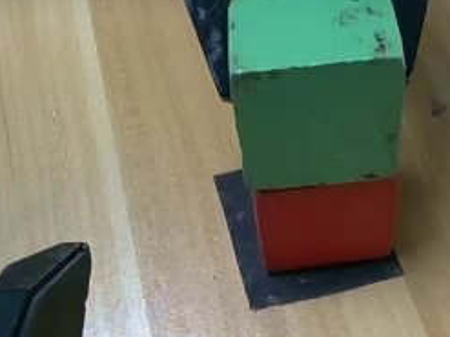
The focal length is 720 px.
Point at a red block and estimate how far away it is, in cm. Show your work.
Location: (323, 219)
Endpoints: (259, 233), (398, 217)
Size in pixels = √((398 − 259)² + (233 − 217)²) = 140 px
Physical size ≈ 4.0 cm
Distance from the camera = focal length × physical size ÷ size in pixels = 720 × 4.0 ÷ 140 = 20.6 cm
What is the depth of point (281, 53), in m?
0.165
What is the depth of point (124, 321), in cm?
22.2
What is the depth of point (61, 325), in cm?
10.8
